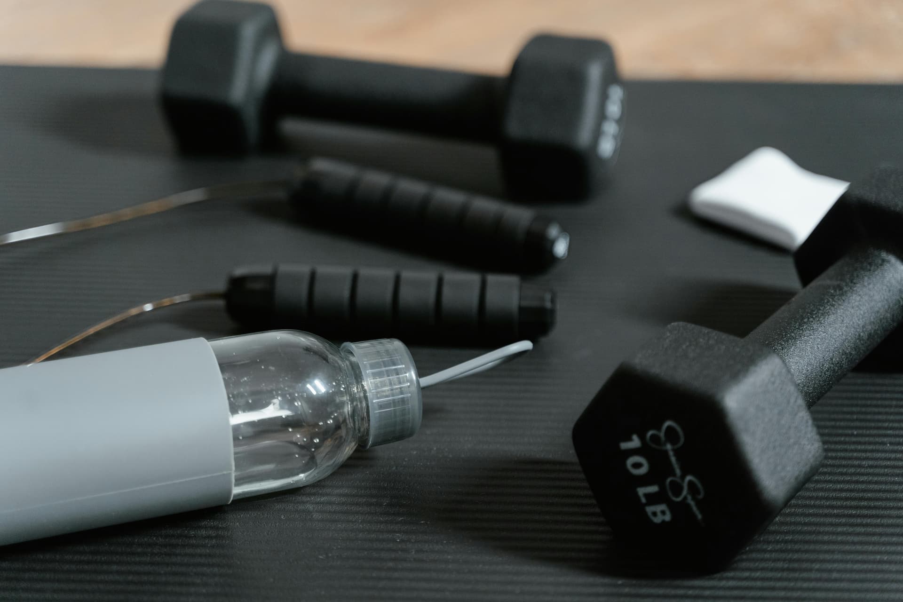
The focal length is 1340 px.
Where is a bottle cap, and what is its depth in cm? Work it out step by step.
Pixel: (388, 389)
Edge pixels: (377, 338), (399, 440)
Apparent size = √((399 - 377)² + (440 - 338)²) = 104 px
Physical size ≈ 4.1 cm
Depth = focal length × physical size / apparent size = 1340 × 4.1 / 104 = 52.8 cm
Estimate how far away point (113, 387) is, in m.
0.489
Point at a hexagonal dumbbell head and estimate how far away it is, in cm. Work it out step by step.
Pixel: (696, 446)
Edge pixels: (615, 534), (776, 356)
Apparent size = √((776 - 615)² + (534 - 356)²) = 240 px
Physical size ≈ 8.5 cm
Depth = focal length × physical size / apparent size = 1340 × 8.5 / 240 = 47.5 cm
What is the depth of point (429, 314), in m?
0.582
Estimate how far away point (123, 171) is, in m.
0.713
